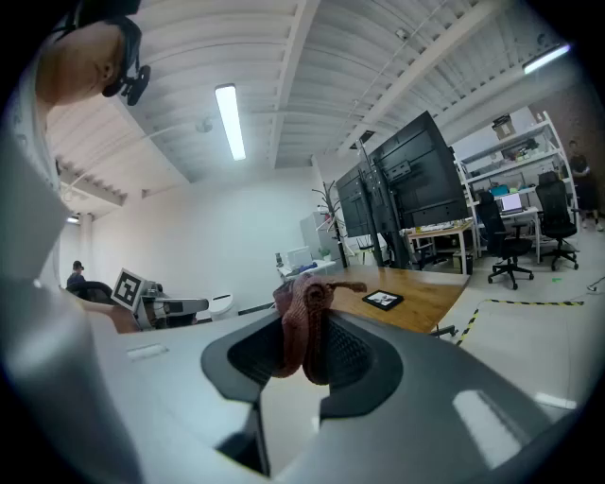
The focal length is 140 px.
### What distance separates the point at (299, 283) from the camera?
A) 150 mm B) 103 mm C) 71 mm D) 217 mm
B

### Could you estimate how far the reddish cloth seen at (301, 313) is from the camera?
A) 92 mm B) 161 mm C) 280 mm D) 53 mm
A

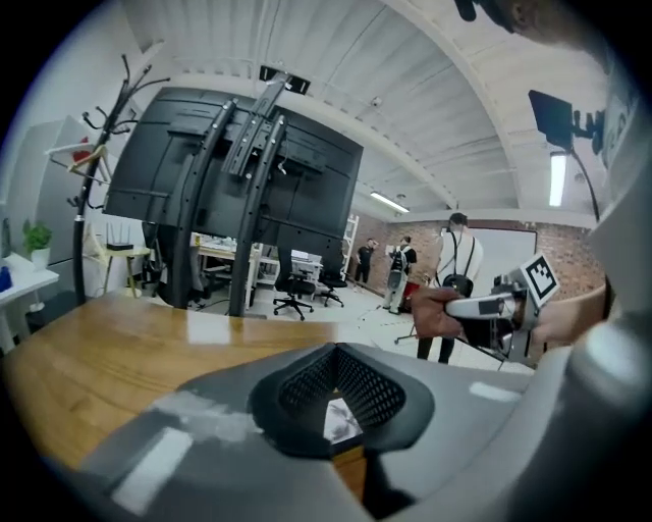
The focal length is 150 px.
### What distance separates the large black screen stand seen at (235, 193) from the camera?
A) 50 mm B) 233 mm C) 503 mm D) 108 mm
C

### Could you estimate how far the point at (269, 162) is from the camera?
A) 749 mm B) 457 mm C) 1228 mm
B

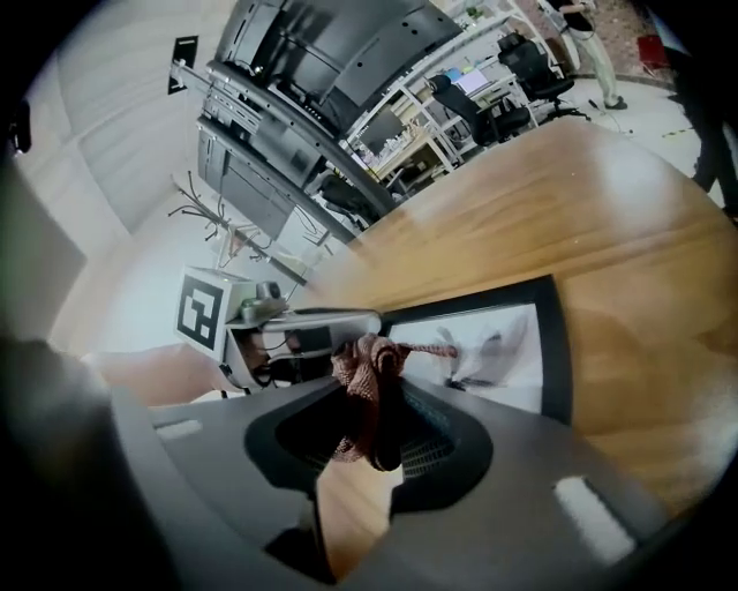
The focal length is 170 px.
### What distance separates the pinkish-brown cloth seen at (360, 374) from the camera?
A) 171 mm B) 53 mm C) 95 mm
C

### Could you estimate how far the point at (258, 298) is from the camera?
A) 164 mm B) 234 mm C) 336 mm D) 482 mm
A

